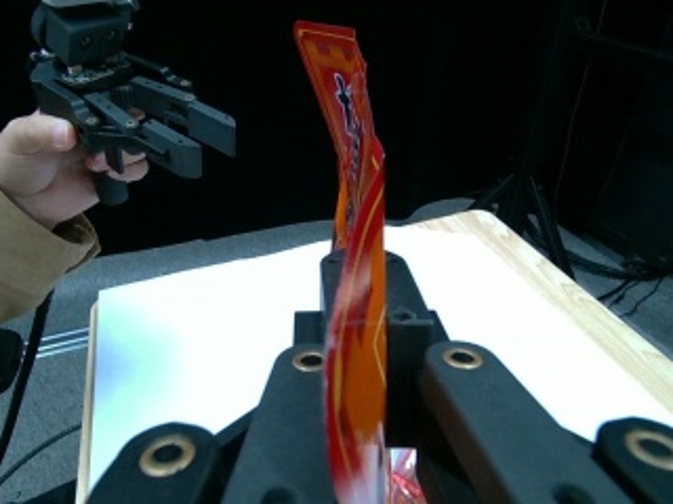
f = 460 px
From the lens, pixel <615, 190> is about 152 cm away.
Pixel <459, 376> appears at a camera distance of 7 cm.
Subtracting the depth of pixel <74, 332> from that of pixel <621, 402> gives -95 cm.
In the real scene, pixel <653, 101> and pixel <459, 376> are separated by 160 cm, point to point.
